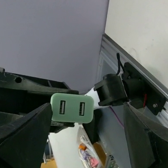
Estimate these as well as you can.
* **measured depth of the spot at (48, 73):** 74.3 cm
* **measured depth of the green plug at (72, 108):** 15.7 cm
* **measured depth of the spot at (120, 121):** 70.2 cm
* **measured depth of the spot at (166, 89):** 44.5 cm
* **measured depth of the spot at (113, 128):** 78.1 cm
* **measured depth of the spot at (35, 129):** 10.8 cm
